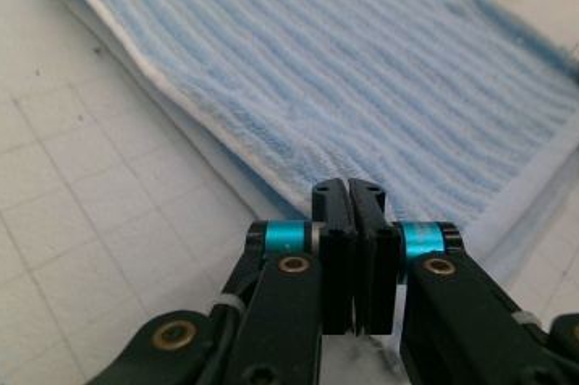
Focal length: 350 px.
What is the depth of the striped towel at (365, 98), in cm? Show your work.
True size: about 24.8 cm
Edge pixels: (115, 35), (571, 151)
Apparent size = sqrt((571 - 115)^2 + (151 - 35)^2) = 471 px
Depth = focal length * true size / apparent size = 350 * 24.8 / 471 = 18.4 cm
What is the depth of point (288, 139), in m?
0.144
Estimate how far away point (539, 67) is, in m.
0.247
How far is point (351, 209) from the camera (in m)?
0.094
